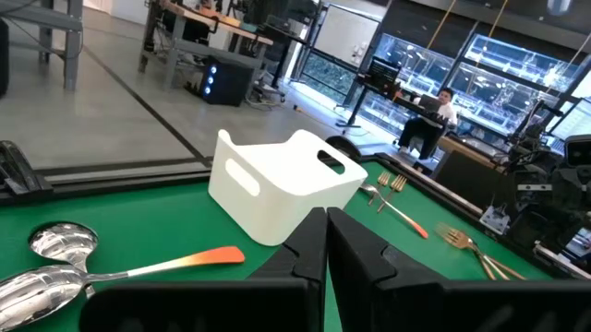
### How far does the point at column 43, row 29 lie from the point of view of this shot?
244.5 centimeters

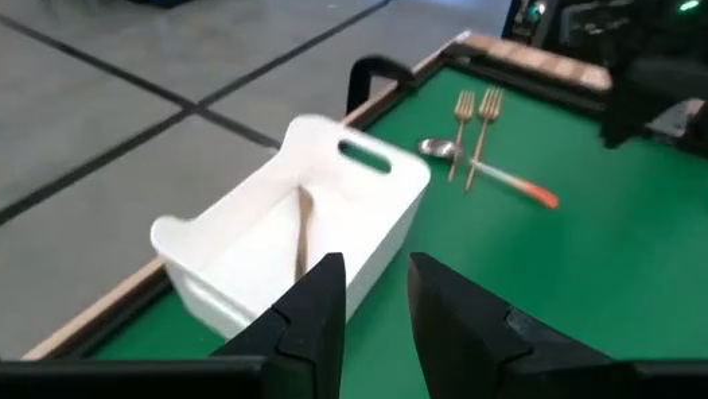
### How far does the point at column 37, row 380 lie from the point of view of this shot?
3.4 centimeters

